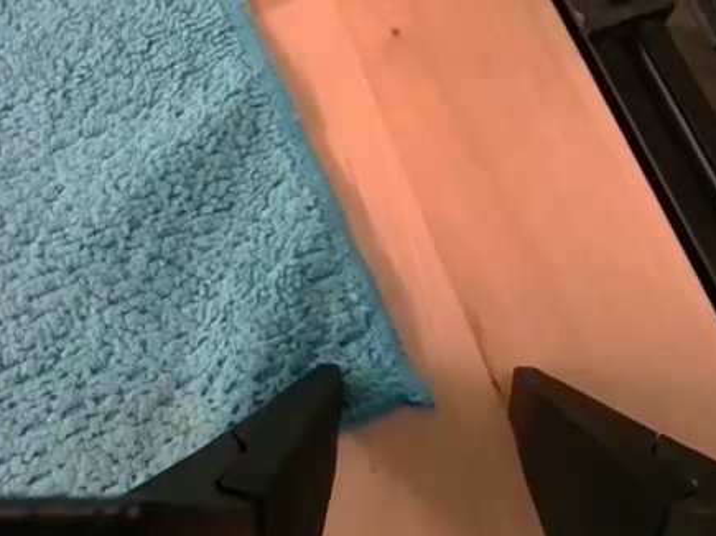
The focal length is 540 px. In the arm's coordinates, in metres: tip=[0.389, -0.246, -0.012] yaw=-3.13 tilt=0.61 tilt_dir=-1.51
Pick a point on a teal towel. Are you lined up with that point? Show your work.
Teal towel: pixel (112, 278)
Where the gripper would land if it went straight down: (435, 394)
Gap right in the picture ≈ -0.067 m
Gap up in the picture ≈ 0.024 m
Picture right, in the arm's axes = (cos(yaw), sin(yaw)) = (cos(-3.13), sin(-3.13)) = (-1.000, -0.012)
Picture up, in the arm's axes = (-sin(yaw), cos(yaw)) = (0.012, -1.000)
Move = gap right * picture right + gap up * picture up = -0.067 * (-1.000, -0.012) + 0.024 * (0.012, -1.000) = (0.067, -0.023) m
New position = tip + move = (0.389, -0.246) + (0.067, -0.023) = (0.456, -0.269) m
Length of the move = sqrt(0.067^2 + (-0.023)^2) = 0.071 m
Lined up (within 0.02 m)? 0.071 >= 0.02, so no
